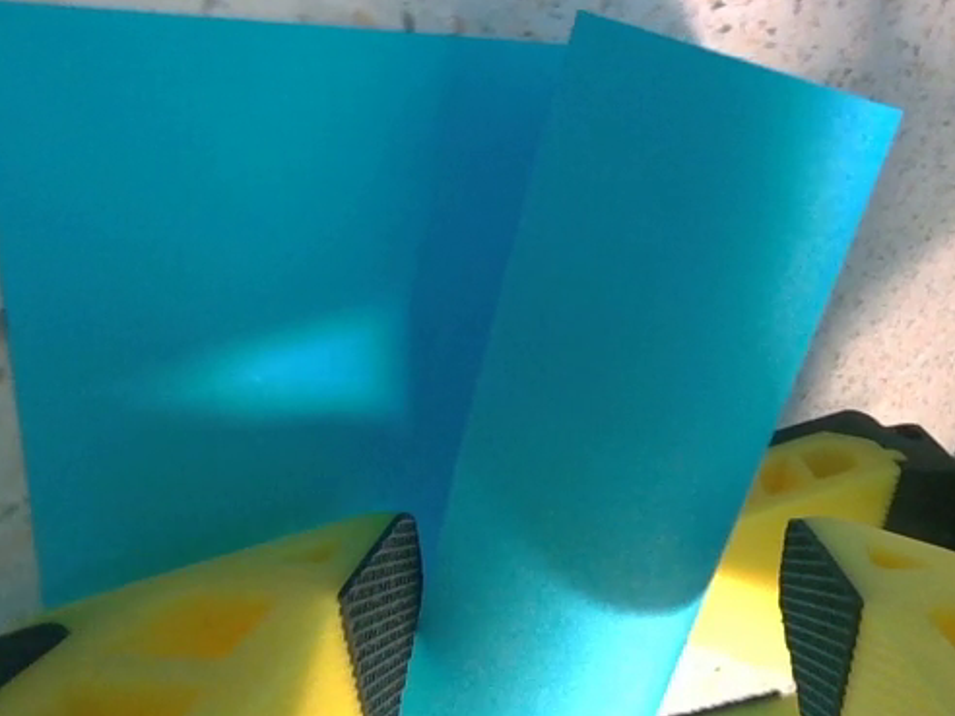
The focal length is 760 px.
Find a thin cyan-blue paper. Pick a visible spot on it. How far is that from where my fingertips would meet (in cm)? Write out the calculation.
Where the fingertips would meet: at (600, 550), depth ≈ 9.3 cm
Thin cyan-blue paper: at (699, 185), depth ≈ 7.1 cm
Ahead = object depth - fingertip depth = 7.1 - 9.3 = -2.2 cm
Right of the fingertips ≈ 0.9 cm
Down from the fingertips ≈ -4.2 cm
Straight-line distance = √(ahead² + right² + down²) = √((-2.2)² + 0.9² + (-4.2)²) = 4.8 cm
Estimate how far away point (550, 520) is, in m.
0.083
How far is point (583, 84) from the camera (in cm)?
7.5
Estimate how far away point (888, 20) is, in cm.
17.2
